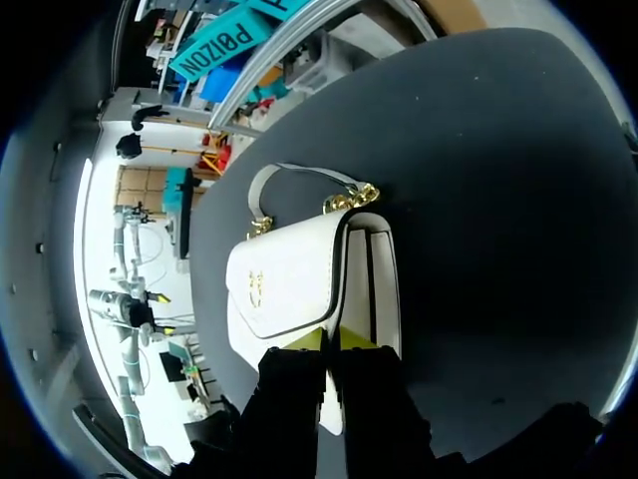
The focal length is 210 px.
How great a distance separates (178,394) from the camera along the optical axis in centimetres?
224.2

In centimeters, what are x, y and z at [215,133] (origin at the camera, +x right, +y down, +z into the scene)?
(-195.1, -195.0, 283.0)

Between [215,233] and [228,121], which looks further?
[228,121]

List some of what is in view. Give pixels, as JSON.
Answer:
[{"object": "bag", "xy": [290, 280]}]

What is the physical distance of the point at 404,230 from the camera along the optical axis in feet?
0.453

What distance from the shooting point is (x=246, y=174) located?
1.090 feet

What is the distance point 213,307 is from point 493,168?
24.73 inches

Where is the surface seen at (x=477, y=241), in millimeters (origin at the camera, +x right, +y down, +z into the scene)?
(86, -3, 102)

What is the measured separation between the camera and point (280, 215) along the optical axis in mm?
248

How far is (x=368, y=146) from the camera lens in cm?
15.8

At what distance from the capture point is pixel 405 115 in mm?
132

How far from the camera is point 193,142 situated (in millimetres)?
2692

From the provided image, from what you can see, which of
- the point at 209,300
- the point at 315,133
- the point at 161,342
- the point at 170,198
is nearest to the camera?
the point at 315,133

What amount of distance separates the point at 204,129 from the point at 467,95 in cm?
382.2

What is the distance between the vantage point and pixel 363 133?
161 mm

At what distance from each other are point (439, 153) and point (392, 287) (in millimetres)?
94

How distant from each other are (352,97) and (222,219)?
1.232 feet

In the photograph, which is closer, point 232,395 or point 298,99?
point 232,395
